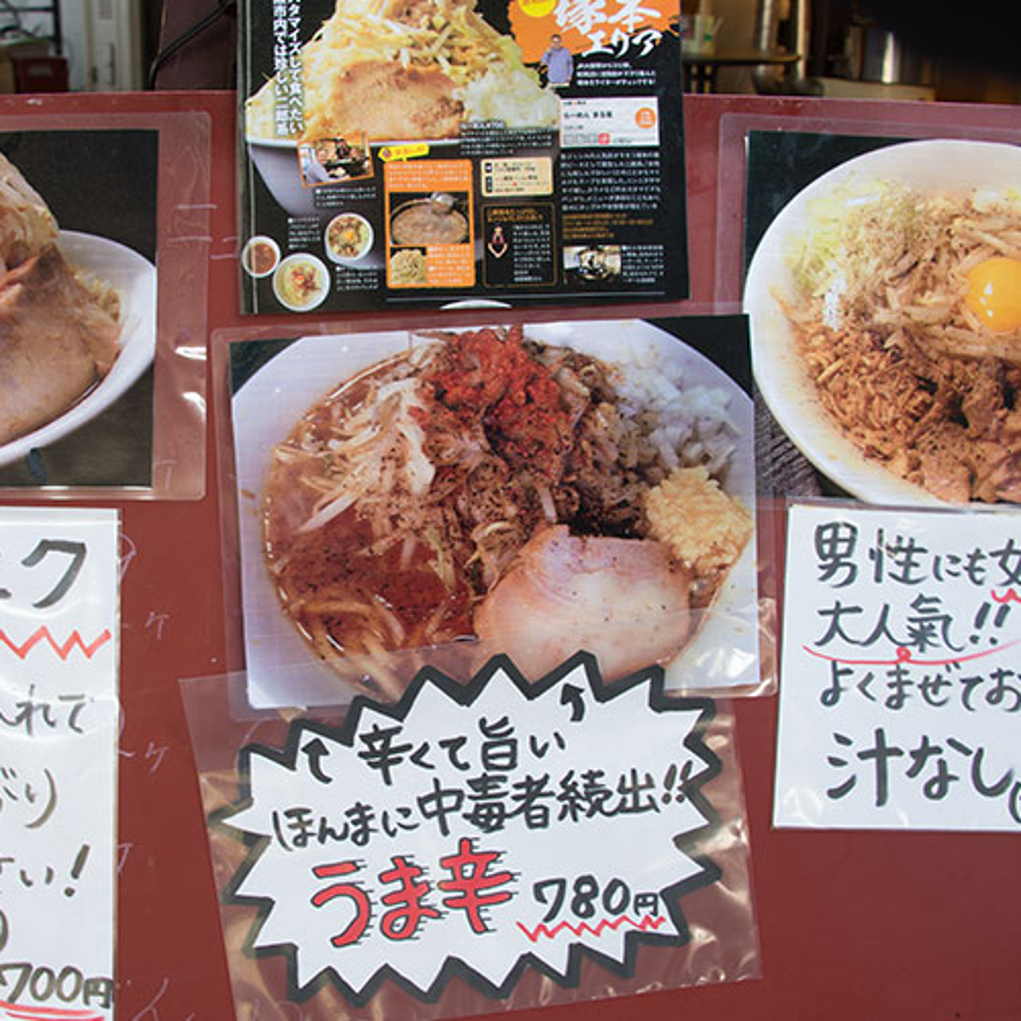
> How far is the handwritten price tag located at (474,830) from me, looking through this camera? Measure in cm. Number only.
85.7
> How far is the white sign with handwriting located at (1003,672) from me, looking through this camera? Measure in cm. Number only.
87.6
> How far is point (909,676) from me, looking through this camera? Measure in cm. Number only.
87.2
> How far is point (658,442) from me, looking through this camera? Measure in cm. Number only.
82.8
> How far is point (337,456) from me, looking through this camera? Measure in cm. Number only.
81.8
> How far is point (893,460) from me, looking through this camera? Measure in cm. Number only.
84.6
